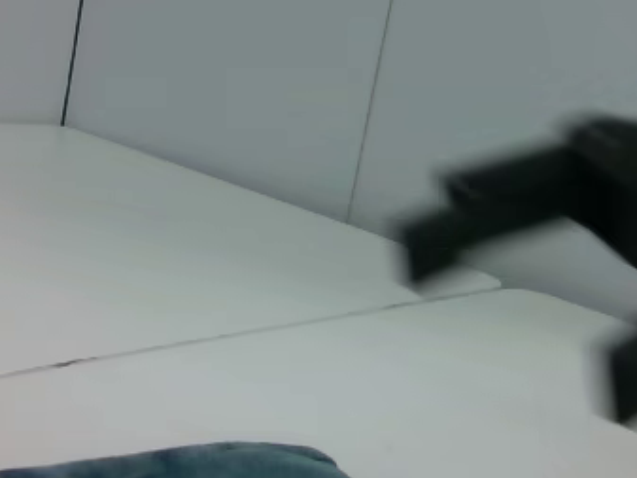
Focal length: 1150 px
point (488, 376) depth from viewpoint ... 27.2 inches
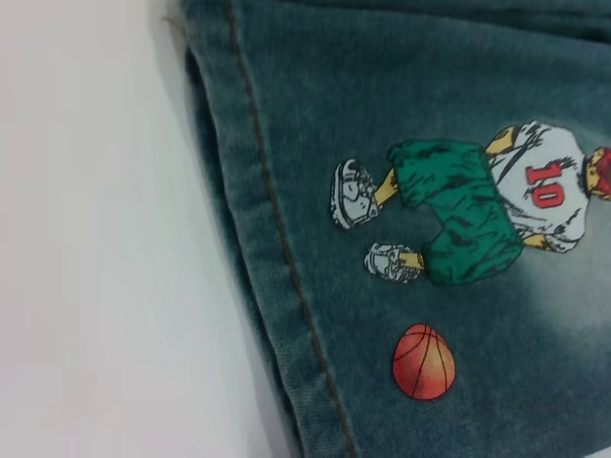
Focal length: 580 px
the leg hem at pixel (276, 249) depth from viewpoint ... 7.6 inches
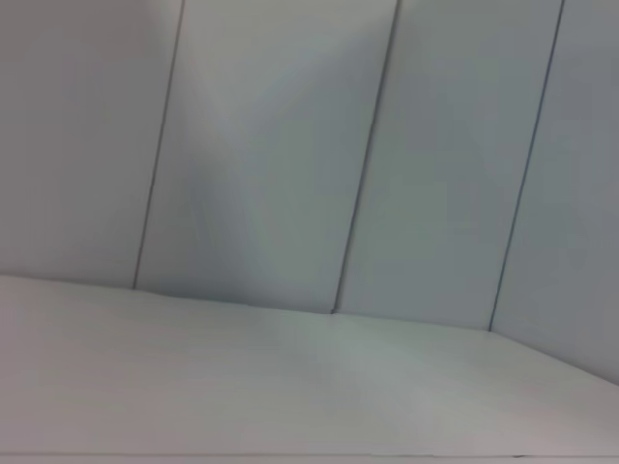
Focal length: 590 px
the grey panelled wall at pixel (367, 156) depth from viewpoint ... 45.5 inches
